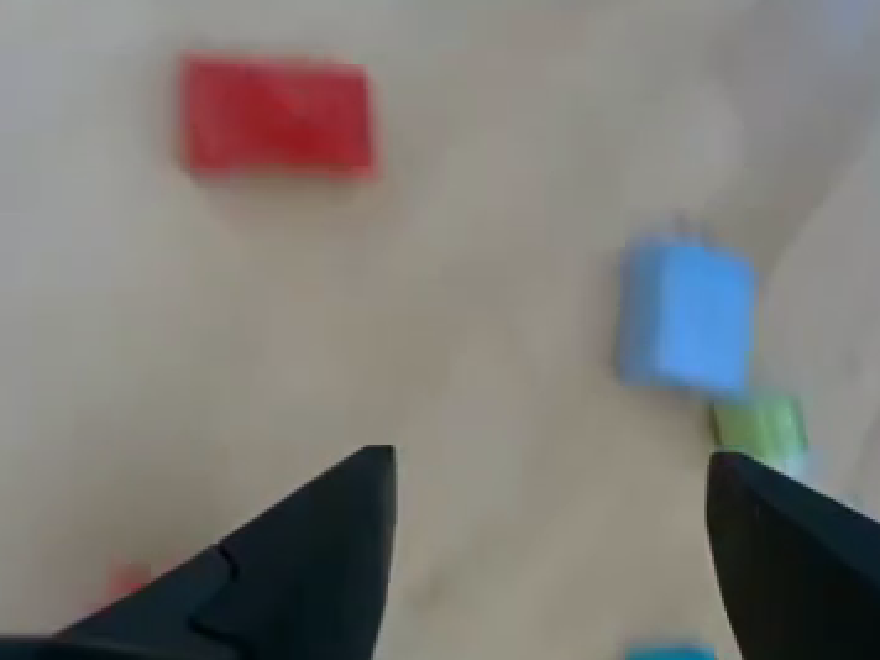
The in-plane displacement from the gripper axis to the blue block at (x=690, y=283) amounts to 7.4 cm to the right and 3.0 cm down.
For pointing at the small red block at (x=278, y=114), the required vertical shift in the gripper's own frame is up.
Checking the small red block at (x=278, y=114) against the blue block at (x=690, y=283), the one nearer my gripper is the small red block.
